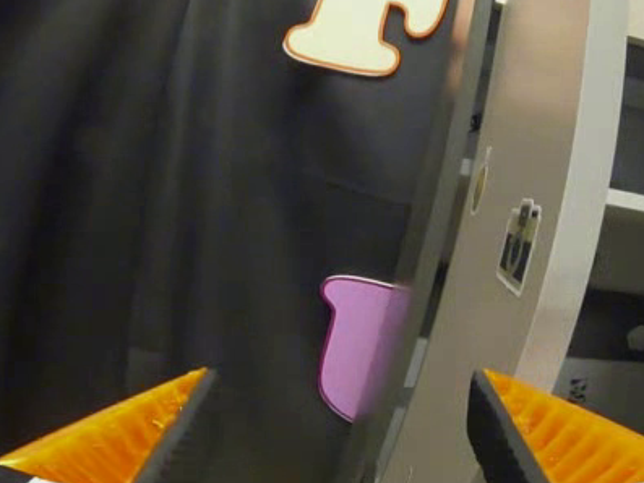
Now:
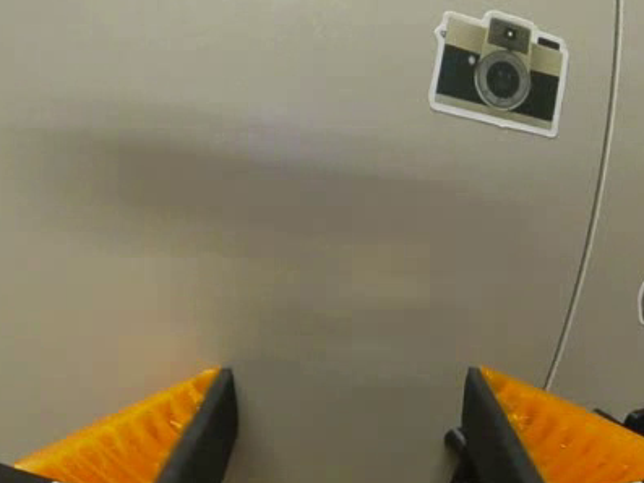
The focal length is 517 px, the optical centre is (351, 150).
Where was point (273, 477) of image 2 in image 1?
hidden
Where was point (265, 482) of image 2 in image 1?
hidden
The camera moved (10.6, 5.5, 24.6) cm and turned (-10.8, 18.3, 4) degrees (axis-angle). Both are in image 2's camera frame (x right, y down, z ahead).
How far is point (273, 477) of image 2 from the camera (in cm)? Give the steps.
Match in image 1: hidden, so can't triangulate
Depth ≈ 14.4 cm
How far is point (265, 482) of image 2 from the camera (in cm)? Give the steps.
Match in image 1: hidden, so can't triangulate
Depth ≈ 14.3 cm
